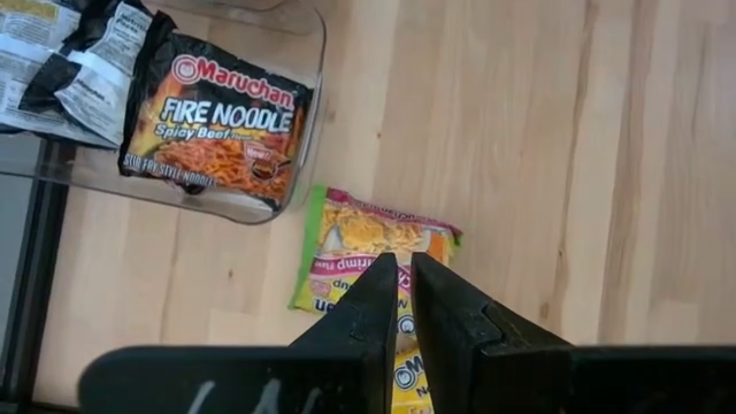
- the yellow Maruchan noodle packet located at (x=357, y=229) lateral side: left
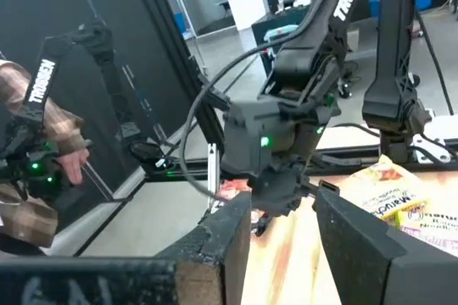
- the yellow Maruchan noodle packet located at (x=382, y=189) lateral side: right
